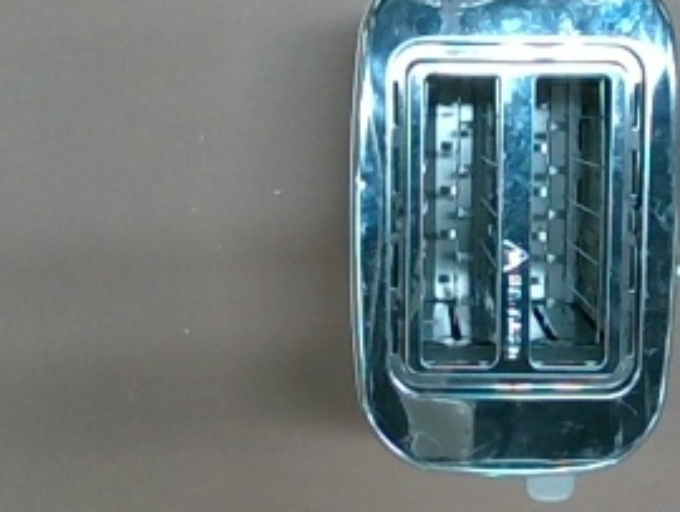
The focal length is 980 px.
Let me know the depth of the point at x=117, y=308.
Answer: 66.3 cm
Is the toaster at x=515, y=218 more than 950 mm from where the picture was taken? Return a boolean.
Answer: False
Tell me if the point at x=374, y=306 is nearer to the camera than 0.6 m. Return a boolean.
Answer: True
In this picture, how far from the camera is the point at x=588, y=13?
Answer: 43.4 cm
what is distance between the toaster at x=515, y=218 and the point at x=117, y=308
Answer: 31.3 cm
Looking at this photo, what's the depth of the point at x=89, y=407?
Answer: 67.4 cm
